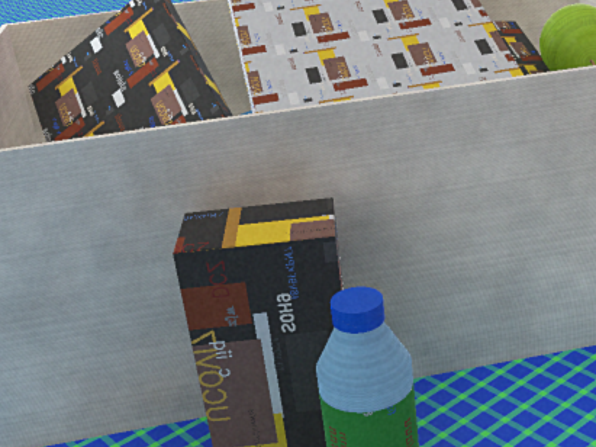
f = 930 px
- Which of these two is further from the camera: the spot at pixel (486,302), the bottle at (369,412)?
- The spot at pixel (486,302)
- What depth does the camera see the box at (260,327) at?
- 574 millimetres
- Which of these two is further from the camera: the spot at pixel (554,128), the spot at pixel (221,87)?
- The spot at pixel (221,87)
- Using depth, how far is the box at (260,327) from the bottle at (369,412)?
- 92 millimetres
- Please tell me the depth of the spot at pixel (177,411) as seen from the camera.
- 679 millimetres
- How far does the spot at pixel (402,441) sit from the spot at pixel (486,302)?
- 168 millimetres
